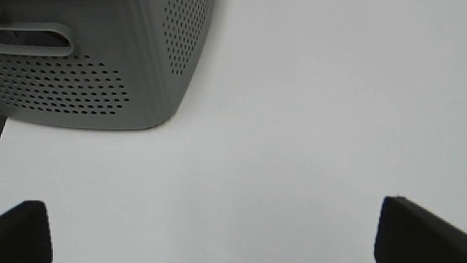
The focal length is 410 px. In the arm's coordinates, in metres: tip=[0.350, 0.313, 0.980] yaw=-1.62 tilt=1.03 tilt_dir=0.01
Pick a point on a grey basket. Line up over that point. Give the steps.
Grey basket: pixel (115, 44)
Going straight down, the gripper lands: below the picture
Offset right in the picture ≈ -0.093 m
Offset up in the picture ≈ 0.223 m
Picture right, in the arm's axes = (cos(yaw), sin(yaw)) = (cos(-1.62), sin(-1.62)) = (-0.049, -0.999)
Picture up, in the arm's axes = (-sin(yaw), cos(yaw)) = (0.999, -0.049)
Move = offset right · picture right + offset up · picture up = -0.093 · (-0.049, -0.999) + 0.223 · (0.999, -0.049) = (0.227, 0.082) m
New position = tip + move = (0.350, 0.313) + (0.227, 0.082) = (0.577, 0.395) m
Distance to move = √(0.227² + 0.082²) = 0.241 m
Lined up already (within 0.02 m)? 0.241 ≥ 0.02, so no
